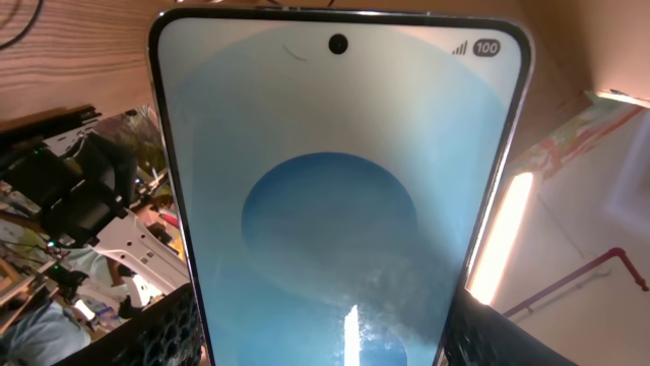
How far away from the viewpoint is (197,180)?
7.2 centimetres

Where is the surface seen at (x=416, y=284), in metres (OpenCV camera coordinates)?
(0.023, 0.025, 0.083)

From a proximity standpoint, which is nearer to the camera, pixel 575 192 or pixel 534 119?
pixel 534 119

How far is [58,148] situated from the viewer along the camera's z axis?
47.3 cm

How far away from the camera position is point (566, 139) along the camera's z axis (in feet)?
8.400

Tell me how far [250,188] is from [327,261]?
26 mm

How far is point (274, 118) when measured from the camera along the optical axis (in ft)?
0.218

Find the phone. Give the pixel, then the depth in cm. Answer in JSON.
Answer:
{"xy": [340, 203], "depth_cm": 7.4}

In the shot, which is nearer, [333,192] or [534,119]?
[333,192]

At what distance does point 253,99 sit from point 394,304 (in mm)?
62

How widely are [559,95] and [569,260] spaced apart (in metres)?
1.818

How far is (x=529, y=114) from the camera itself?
86.9 cm

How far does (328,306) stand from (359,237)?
0.074 feet

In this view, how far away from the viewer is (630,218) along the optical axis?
209.5cm

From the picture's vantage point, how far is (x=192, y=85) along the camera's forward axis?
0.064 m

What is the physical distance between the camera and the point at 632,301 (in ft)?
6.261

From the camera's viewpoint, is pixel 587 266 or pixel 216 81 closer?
pixel 216 81

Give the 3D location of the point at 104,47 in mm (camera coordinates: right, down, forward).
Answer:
(-288, -178, 424)
